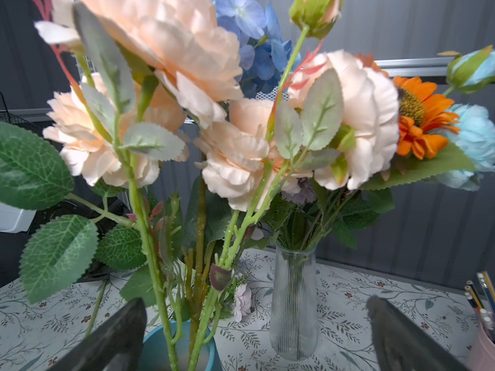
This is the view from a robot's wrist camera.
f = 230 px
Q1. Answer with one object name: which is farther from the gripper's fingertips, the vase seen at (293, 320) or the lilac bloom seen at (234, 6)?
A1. The vase

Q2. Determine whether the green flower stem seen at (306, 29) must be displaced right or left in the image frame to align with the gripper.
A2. Left

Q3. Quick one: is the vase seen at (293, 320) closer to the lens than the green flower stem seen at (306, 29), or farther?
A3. Farther

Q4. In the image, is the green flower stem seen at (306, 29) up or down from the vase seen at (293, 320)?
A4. Up

